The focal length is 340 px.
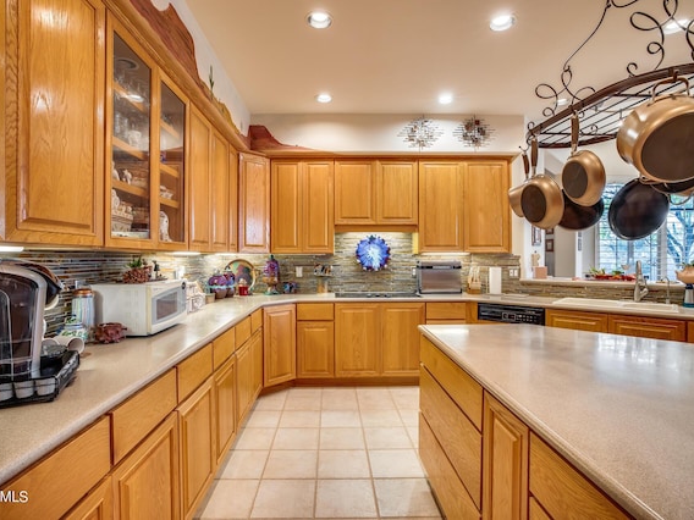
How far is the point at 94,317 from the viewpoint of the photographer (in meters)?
1.58

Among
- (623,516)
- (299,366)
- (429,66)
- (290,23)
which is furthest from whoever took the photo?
(299,366)

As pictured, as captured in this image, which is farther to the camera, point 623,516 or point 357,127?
point 357,127

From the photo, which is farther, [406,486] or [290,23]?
[290,23]

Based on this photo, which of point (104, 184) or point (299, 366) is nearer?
point (104, 184)

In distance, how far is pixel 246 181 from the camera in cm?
329

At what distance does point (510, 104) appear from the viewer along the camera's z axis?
3.58m

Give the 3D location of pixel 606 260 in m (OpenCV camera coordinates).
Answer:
(3.94, 0.01, 5.30)

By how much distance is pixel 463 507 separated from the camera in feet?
4.47

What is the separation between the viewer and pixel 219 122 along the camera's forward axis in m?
2.53

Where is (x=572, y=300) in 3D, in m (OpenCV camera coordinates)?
(2.11, 0.38, 3.26)

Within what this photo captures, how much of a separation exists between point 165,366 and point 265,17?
2.23 meters

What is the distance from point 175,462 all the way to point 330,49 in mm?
2762

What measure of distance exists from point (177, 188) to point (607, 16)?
3.00 metres

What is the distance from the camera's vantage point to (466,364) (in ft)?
4.29

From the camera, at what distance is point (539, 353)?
1416 mm

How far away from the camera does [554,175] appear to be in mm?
5073

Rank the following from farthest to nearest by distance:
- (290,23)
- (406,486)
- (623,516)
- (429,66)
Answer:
(429,66), (290,23), (406,486), (623,516)

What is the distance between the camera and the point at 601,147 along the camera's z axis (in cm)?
488

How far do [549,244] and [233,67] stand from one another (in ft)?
16.5

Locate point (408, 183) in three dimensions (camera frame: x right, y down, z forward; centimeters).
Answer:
(66, -82, 366)

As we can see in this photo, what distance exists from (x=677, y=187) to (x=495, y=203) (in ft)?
7.12

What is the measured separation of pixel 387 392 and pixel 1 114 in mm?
3244
